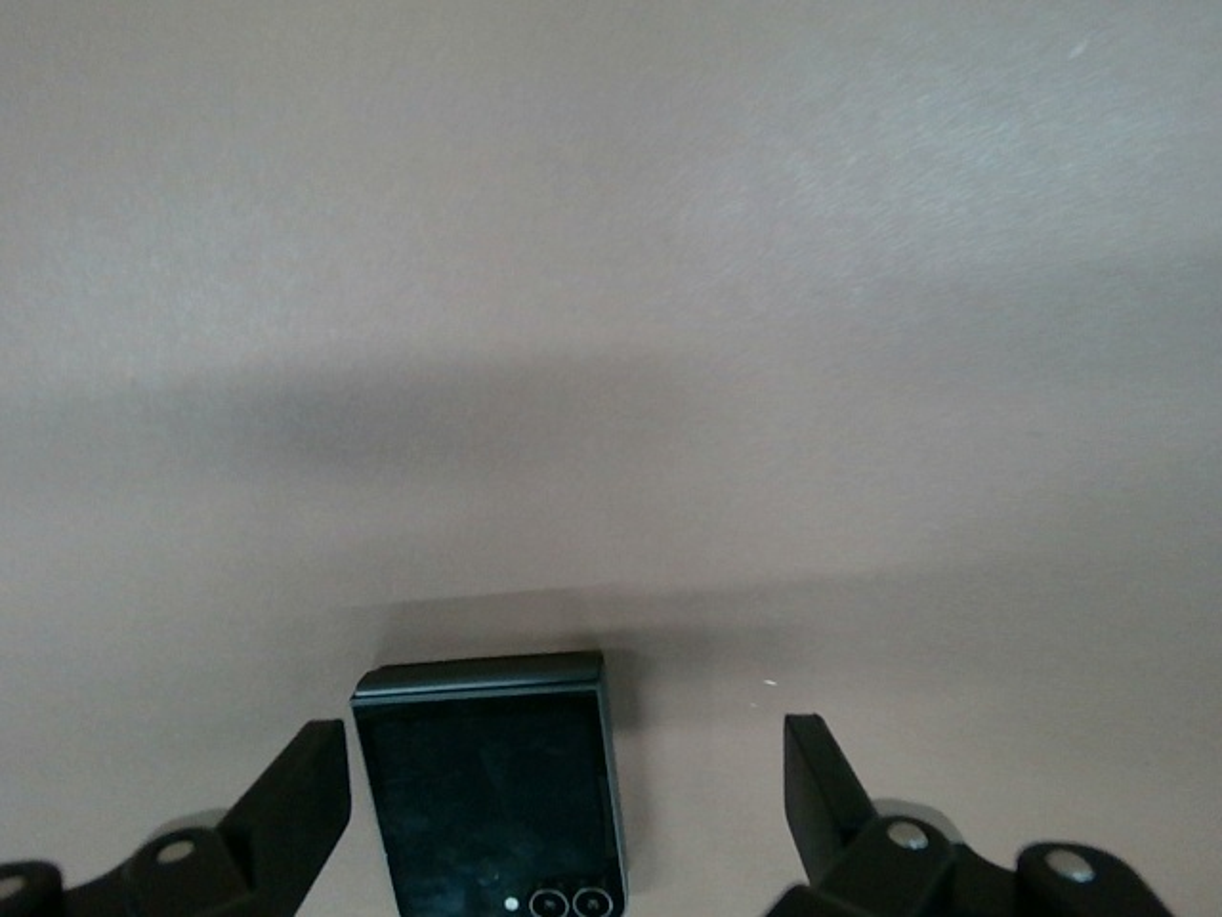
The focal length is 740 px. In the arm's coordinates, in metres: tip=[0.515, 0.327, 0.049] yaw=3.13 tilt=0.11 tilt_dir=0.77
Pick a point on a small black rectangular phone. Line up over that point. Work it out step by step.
Small black rectangular phone: pixel (489, 765)
Going straight down, the gripper lands at: (590, 633)
Error right in the picture ≈ -0.027 m
Error up in the picture ≈ -0.032 m
Picture right, in the arm's axes = (cos(yaw), sin(yaw)) = (cos(3.13), sin(3.13)) = (-1.000, 0.012)
Picture up, in the arm's axes = (-sin(yaw), cos(yaw)) = (-0.012, -1.000)
Move = error right × picture right + error up × picture up = -0.027 × (-1.000, 0.012) + (-0.032) × (-0.012, -1.000) = (0.027, 0.032) m
Goal = tip + move = (0.515, 0.327) + (0.027, 0.032) = (0.542, 0.359) m
Length of the move = √(0.027² + 0.032²) = 0.042 m
Lined up already (within 0.02 m)? 0.042 ≥ 0.02, so no
